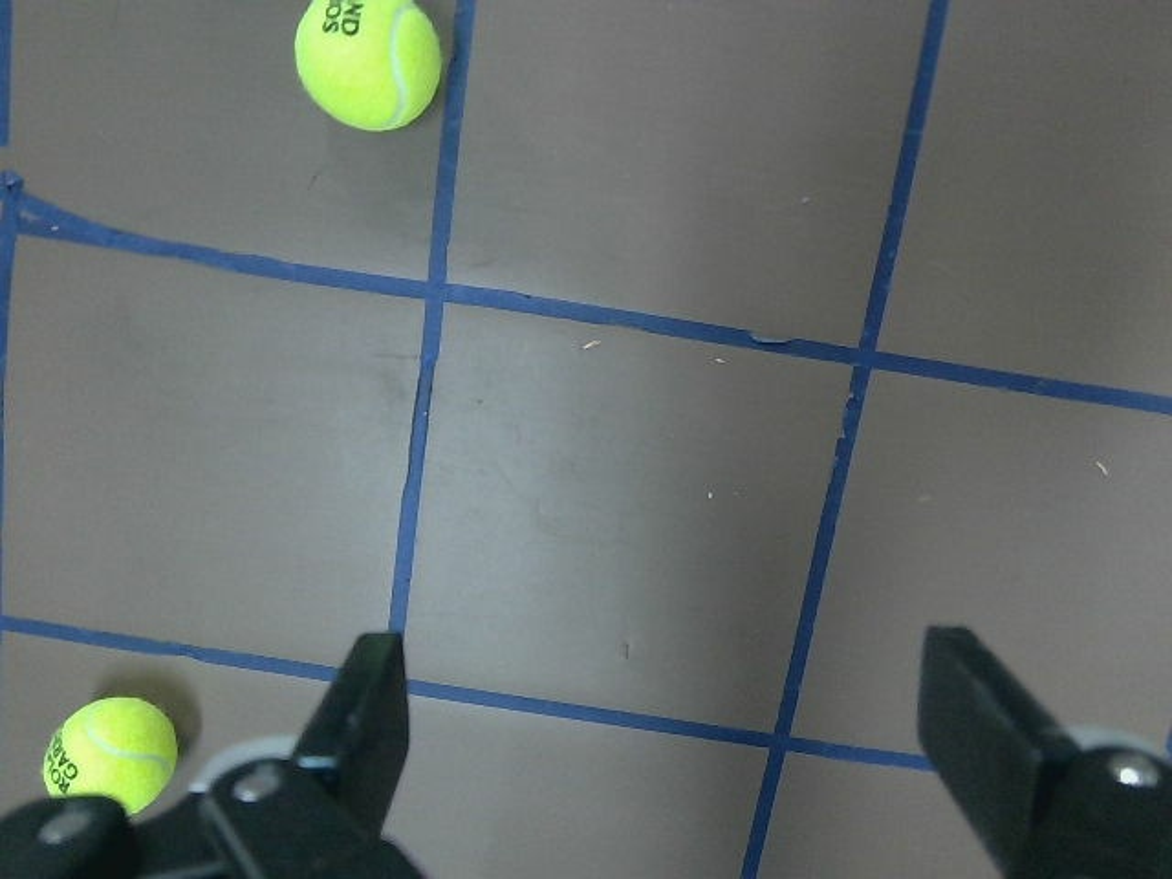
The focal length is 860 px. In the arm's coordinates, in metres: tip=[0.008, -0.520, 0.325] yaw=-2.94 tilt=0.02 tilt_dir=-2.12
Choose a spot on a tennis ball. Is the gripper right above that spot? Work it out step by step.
Tennis ball: pixel (368, 55)
Spot straight below the gripper: (627, 394)
Offset right in the picture: about -0.117 m
Offset up in the picture: about 0.166 m
Picture right, in the arm's axes = (cos(yaw), sin(yaw)) = (cos(-2.94), sin(-2.94)) = (-0.980, -0.200)
Picture up, in the arm's axes = (-sin(yaw), cos(yaw)) = (0.200, -0.980)
Move = offset right * picture right + offset up * picture up = -0.117 * (-0.980, -0.200) + 0.166 * (0.200, -0.980) = (0.148, -0.139) m
Target = tip + move = (0.008, -0.520) + (0.148, -0.139) = (0.156, -0.659) m
Length of the move = sqrt(0.148^2 + (-0.139)^2) = 0.203 m
Lined up (within 0.02 m)? 0.203 >= 0.02, so no
